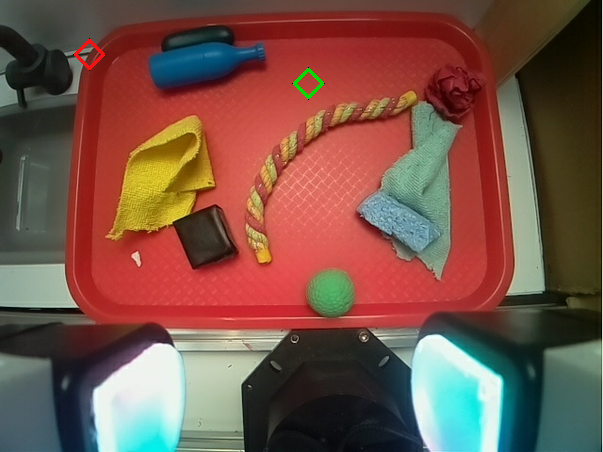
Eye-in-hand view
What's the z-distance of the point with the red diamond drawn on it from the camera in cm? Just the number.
32
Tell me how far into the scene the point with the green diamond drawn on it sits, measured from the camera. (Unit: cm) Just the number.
30
